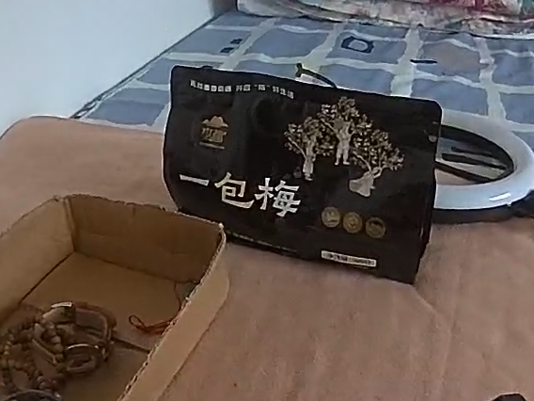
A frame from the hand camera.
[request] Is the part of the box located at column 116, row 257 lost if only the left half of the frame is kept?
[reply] no
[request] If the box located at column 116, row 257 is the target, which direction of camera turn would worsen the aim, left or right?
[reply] right
